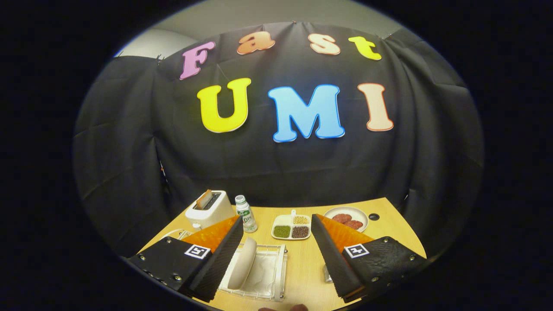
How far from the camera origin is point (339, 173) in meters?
0.671

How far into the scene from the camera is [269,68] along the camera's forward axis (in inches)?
21.66

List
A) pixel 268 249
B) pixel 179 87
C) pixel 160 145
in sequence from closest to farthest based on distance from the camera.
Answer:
1. pixel 268 249
2. pixel 179 87
3. pixel 160 145

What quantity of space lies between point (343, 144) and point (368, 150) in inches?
5.76

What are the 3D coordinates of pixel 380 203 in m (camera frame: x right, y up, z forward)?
(0.531, -0.257, 0.576)

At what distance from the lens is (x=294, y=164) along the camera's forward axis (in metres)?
0.681

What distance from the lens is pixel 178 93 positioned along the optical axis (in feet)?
1.936

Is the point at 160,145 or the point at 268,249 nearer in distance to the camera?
the point at 268,249

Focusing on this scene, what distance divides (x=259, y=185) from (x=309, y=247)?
434 mm

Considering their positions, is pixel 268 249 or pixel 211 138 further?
pixel 211 138

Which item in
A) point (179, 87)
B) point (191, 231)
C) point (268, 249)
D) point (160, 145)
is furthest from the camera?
point (160, 145)

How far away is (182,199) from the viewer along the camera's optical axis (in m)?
0.798

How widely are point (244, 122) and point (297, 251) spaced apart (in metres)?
0.661

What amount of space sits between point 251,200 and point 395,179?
0.857 meters

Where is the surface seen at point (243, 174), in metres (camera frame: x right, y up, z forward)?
(-0.187, -0.077, 0.712)

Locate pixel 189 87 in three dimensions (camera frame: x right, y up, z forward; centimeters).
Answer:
(-52.1, 48.8, 58.1)

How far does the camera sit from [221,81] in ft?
1.896

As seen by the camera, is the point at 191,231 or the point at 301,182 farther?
the point at 301,182

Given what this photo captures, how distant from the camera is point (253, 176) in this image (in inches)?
28.06

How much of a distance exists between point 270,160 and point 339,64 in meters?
0.689

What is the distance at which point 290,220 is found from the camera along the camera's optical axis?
562mm

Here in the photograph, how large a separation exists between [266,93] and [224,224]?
64.6 cm

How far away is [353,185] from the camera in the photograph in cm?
67.6
